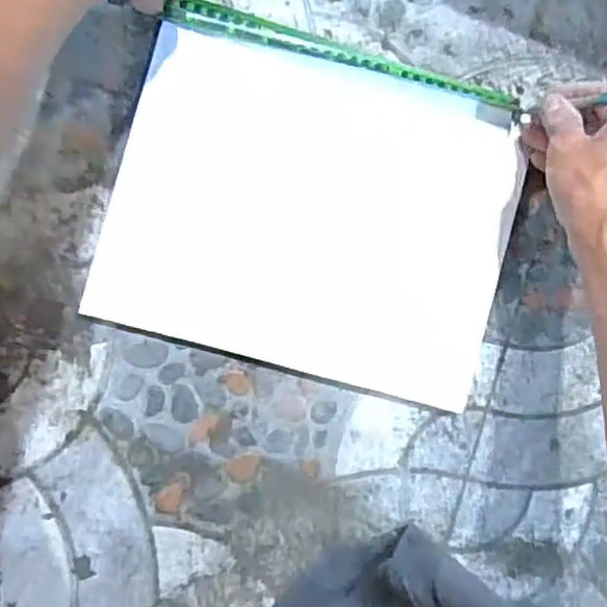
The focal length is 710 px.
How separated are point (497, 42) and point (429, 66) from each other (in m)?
0.06

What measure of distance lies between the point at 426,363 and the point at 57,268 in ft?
0.96

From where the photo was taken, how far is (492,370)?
1.884ft

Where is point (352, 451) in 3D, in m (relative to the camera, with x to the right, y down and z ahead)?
(0.039, 0.116, 0.564)

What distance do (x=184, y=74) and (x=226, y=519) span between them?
33.4 centimetres

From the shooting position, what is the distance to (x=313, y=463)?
560mm

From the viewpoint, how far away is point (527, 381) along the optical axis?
57.7 centimetres

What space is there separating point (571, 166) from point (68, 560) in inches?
17.78

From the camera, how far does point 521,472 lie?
58.1 centimetres

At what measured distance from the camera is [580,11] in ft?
1.84

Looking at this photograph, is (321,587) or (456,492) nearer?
(321,587)

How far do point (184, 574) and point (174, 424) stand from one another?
114 mm

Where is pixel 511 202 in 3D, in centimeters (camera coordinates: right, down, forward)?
(16.5, -8.0, 55.7)

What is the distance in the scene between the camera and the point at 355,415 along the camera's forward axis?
0.56 m

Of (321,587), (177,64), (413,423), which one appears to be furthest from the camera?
(413,423)

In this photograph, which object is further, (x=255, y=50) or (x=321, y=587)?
(x=255, y=50)

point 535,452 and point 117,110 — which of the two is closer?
point 117,110

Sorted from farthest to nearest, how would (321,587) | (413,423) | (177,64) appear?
(413,423), (177,64), (321,587)

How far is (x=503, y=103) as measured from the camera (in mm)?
549

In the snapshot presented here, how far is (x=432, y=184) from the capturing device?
55.8cm

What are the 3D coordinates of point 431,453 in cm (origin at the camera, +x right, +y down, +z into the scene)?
(10.3, 12.0, 57.3)

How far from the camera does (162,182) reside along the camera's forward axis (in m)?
0.53

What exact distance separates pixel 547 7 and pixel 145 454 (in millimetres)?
470
